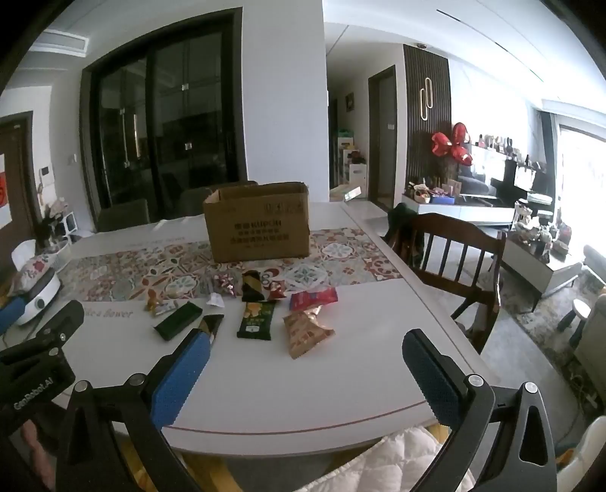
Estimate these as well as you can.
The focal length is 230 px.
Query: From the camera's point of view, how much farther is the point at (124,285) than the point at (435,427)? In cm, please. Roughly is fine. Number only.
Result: 27
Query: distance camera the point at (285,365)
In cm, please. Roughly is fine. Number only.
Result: 28
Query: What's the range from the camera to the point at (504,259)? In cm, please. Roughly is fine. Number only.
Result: 144
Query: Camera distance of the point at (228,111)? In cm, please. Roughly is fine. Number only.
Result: 135
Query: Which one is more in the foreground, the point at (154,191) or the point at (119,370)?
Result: point at (119,370)
